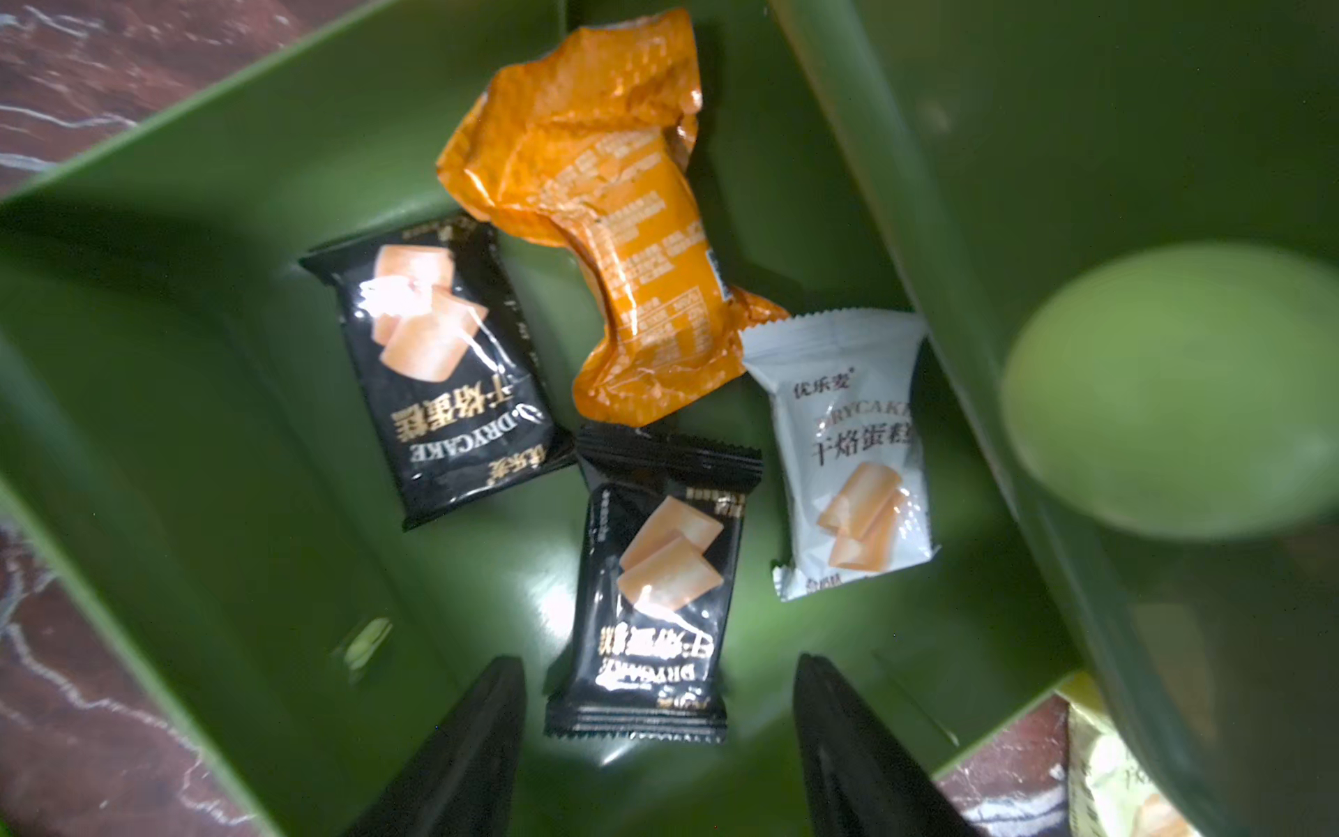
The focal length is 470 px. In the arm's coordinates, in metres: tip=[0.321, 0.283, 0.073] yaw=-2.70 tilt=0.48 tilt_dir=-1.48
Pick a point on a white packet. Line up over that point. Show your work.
White packet: pixel (834, 361)
Where the gripper would land: (638, 603)
Offset right in the image ≈ 0.050 m
Offset up in the image ≈ 0.063 m
Image right, in the arm's axes = (cos(yaw), sin(yaw)) = (cos(-2.70), sin(-2.70)) = (-0.904, -0.427)
Image up, in the arm's axes = (-sin(yaw), cos(yaw)) = (0.427, -0.904)
Move = offset right × image right + offset up × image up = 0.050 × (-0.904, -0.427) + 0.063 × (0.427, -0.904) = (-0.018, -0.078) m
Target = tip + move = (0.321, 0.283) + (-0.018, -0.078) = (0.303, 0.205) m
Length of the move = √((-0.018)² + (-0.078)²) = 0.080 m
Lined up already (within 0.02 m)? 0.080 ≥ 0.02, so no
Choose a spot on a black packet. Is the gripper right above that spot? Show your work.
Black packet: pixel (644, 684)
Where the gripper would land: (638, 603)
Offset right in the image ≈ 0.002 m
Offset up in the image ≈ -0.023 m
Image right, in the arm's axes = (cos(yaw), sin(yaw)) = (cos(-2.70), sin(-2.70)) = (-0.904, -0.427)
Image up, in the arm's axes = (-sin(yaw), cos(yaw)) = (0.427, -0.904)
Move = offset right × image right + offset up × image up = 0.002 × (-0.904, -0.427) + (-0.023) × (0.427, -0.904) = (-0.012, 0.020) m
Target = tip + move = (0.321, 0.283) + (-0.012, 0.020) = (0.309, 0.303) m
Length of the move = √((-0.012)² + 0.020²) = 0.023 m
Lined up (within 0.02 m)? 0.023 ≥ 0.02, so no
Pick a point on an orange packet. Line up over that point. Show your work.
Orange packet: pixel (565, 158)
Where the gripper would land: (638, 603)
Offset right in the image ≈ -0.020 m
Offset up in the image ≈ 0.107 m
Image right, in the arm's axes = (cos(yaw), sin(yaw)) = (cos(-2.70), sin(-2.70)) = (-0.904, -0.427)
Image up, in the arm's axes = (-sin(yaw), cos(yaw)) = (0.427, -0.904)
Move = offset right × image right + offset up × image up = -0.020 × (-0.904, -0.427) + 0.107 × (0.427, -0.904) = (0.064, -0.088) m
Target = tip + move = (0.321, 0.283) + (0.064, -0.088) = (0.385, 0.195) m
Length of the move = √(0.064² + (-0.088)²) = 0.109 m
Lined up already (within 0.02 m)? 0.109 ≥ 0.02, so no
